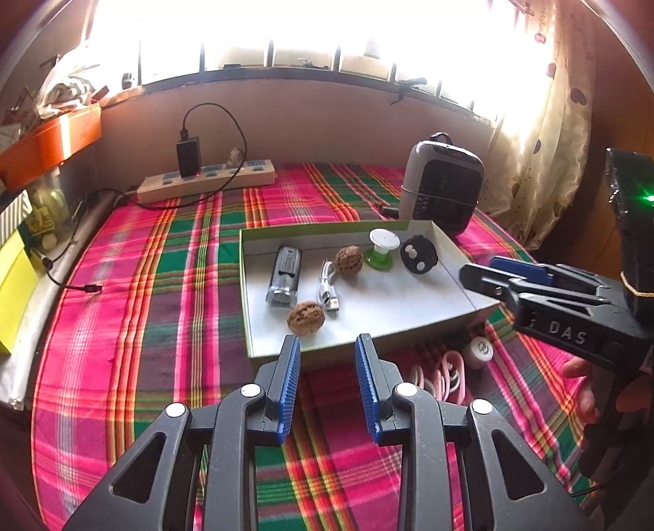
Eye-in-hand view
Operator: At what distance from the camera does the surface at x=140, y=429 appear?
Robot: Depth: 12.0 centimetres.
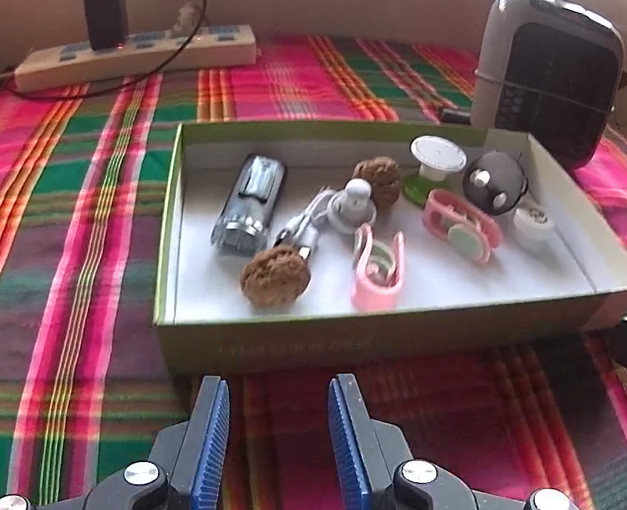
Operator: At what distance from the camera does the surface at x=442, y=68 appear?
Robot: Depth: 47.3 centimetres.
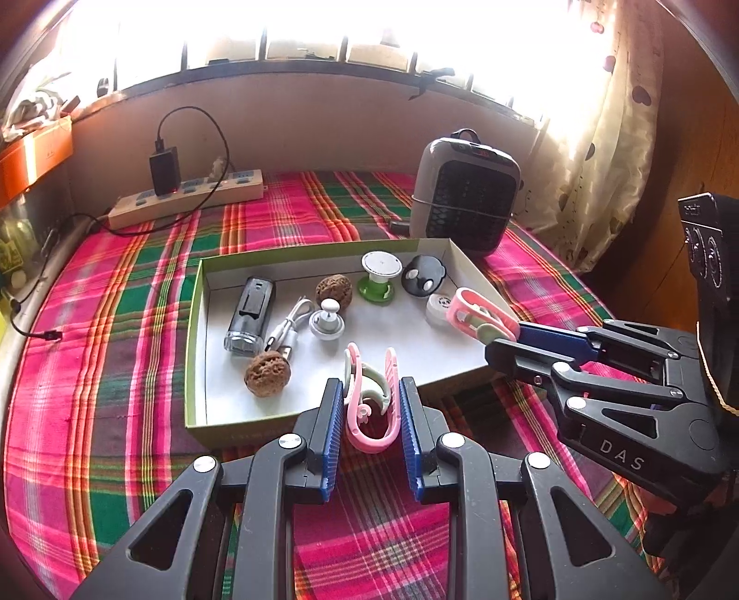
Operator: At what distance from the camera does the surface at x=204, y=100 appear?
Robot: Depth: 30.5 centimetres.
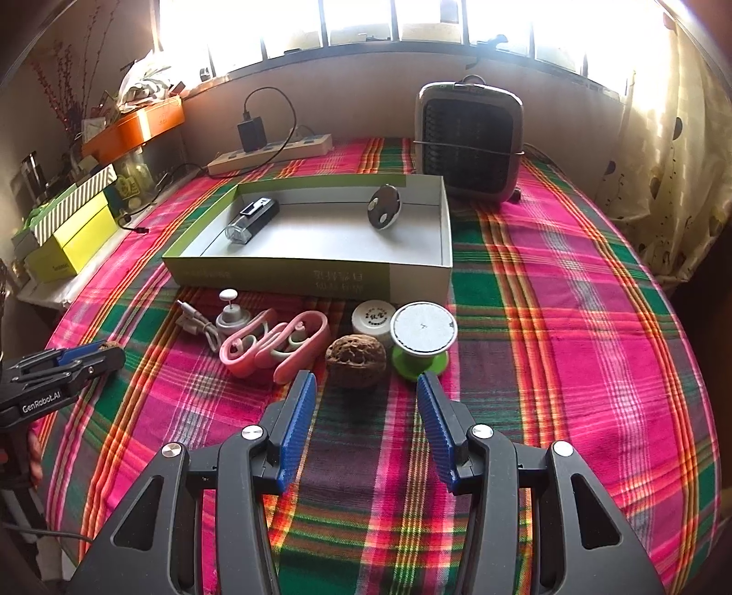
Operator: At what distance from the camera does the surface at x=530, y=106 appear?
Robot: Depth: 38.6 centimetres.
